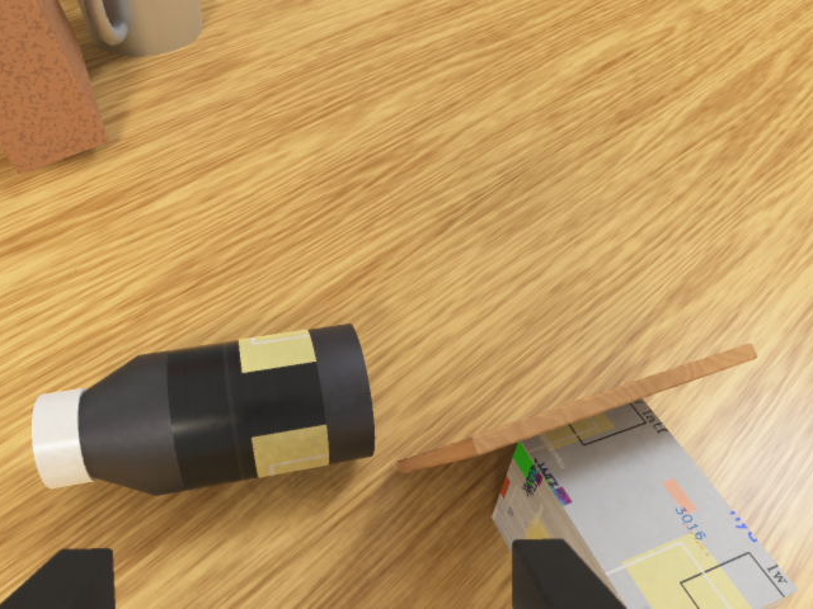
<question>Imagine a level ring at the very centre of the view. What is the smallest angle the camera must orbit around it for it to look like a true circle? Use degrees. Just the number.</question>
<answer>44</answer>
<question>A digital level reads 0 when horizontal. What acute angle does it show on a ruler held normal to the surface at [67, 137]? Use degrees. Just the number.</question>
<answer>0</answer>
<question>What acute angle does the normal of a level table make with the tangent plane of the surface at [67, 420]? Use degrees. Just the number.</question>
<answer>75</answer>
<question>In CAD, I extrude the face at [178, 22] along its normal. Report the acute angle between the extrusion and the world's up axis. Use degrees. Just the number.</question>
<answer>86</answer>
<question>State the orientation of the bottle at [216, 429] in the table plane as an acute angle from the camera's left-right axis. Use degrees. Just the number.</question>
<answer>15</answer>
